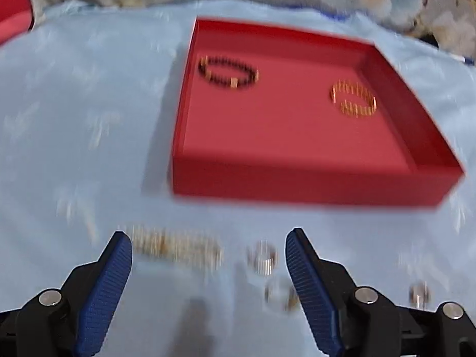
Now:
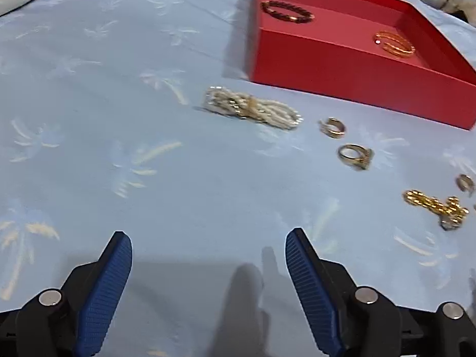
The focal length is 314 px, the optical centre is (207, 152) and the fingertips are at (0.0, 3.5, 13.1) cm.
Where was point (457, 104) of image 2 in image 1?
[422, 191]
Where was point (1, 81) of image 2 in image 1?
out of view
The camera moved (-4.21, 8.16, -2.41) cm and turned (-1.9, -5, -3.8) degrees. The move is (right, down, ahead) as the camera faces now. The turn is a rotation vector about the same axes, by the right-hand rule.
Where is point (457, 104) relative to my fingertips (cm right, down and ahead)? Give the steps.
Match in image 1: (422, 191)
Lens distortion: too large to triangulate
Depth ≈ 22.2 cm
Right of the camera ≈ 23.4 cm
Down from the camera ≈ -4.4 cm
From the fingertips = (right, down, depth) − fingertips = (23.4, -4.4, 22.2) − (0.0, 3.5, 13.1) = (23.4, -7.9, 9.1) cm
Would the fingertips close on that exact spot? no
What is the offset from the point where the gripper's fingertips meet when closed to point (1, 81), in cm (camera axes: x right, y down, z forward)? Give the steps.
Match in image 1: out of view, so can't triangulate
Depth ≈ 23.5 cm
Right of the camera ≈ -18.6 cm
Down from the camera ≈ -6.4 cm
From the fingertips = (right, down, depth) − fingertips = (-18.6, -6.4, 23.5) − (0.0, 3.5, 13.1) = (-18.6, -9.9, 10.4) cm
Would the fingertips close on that exact spot? no
